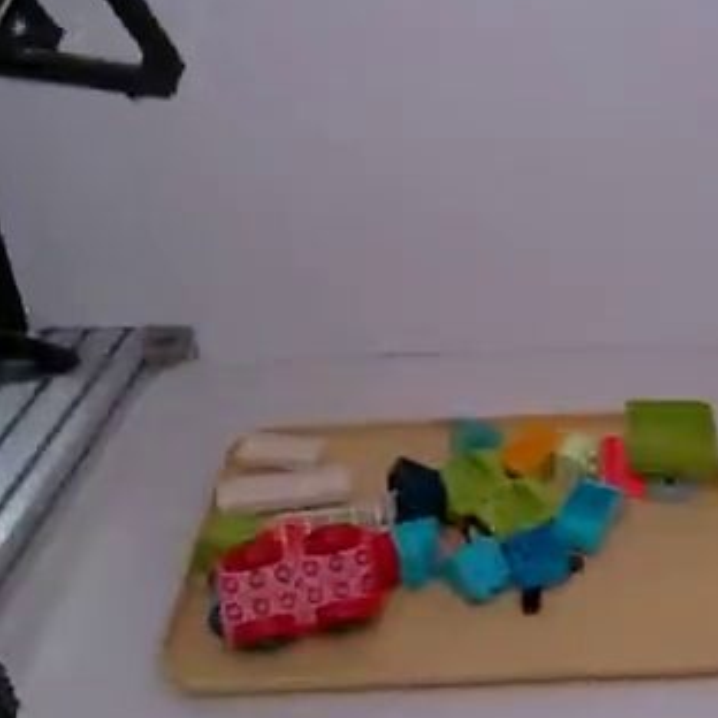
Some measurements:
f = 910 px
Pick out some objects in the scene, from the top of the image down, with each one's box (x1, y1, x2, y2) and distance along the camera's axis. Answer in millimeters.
- blue toy block: [451, 419, 504, 458]; 705 mm
- orange toy block: [502, 423, 562, 479]; 672 mm
- green toy block: [555, 433, 598, 490]; 654 mm
- light wooden block: [232, 433, 324, 469]; 709 mm
- red toy block: [598, 435, 647, 499]; 665 mm
- green toy block: [442, 449, 509, 518]; 645 mm
- blue toy block: [387, 458, 449, 522]; 603 mm
- light wooden block: [216, 465, 352, 513]; 669 mm
- blue toy block: [555, 479, 624, 555]; 604 mm
- green toy block: [476, 479, 559, 538]; 617 mm
- green toy block: [193, 511, 265, 573]; 609 mm
- blue toy block: [391, 518, 442, 589]; 577 mm
- blue toy block: [502, 522, 575, 591]; 569 mm
- red toy block: [214, 522, 398, 649]; 538 mm
- blue toy block: [440, 536, 511, 603]; 564 mm

